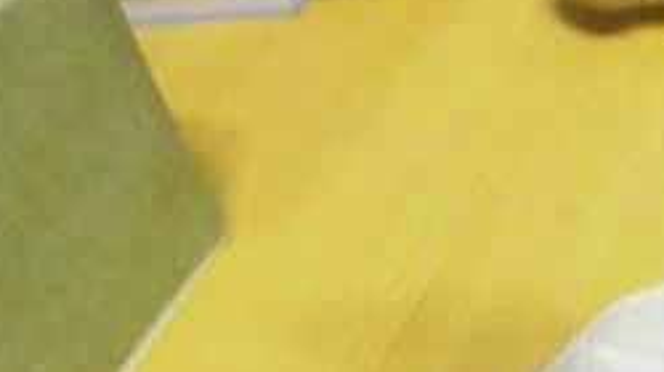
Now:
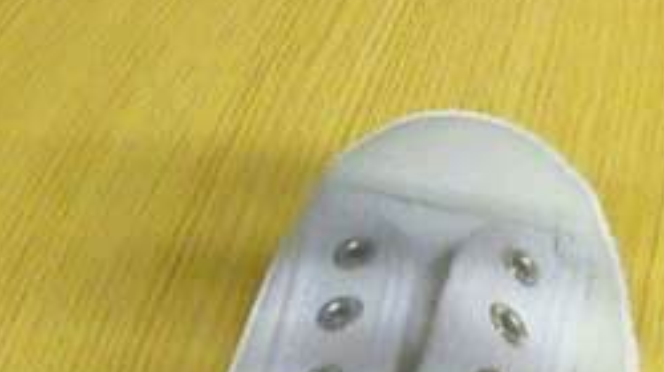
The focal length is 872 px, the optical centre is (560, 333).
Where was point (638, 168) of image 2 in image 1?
out of view
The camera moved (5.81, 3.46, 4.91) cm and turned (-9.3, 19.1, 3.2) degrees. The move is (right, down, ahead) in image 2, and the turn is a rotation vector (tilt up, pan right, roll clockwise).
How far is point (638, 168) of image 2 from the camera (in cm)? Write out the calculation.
Match in image 1: out of view, so can't triangulate
Estimated depth ≈ 25.1 cm
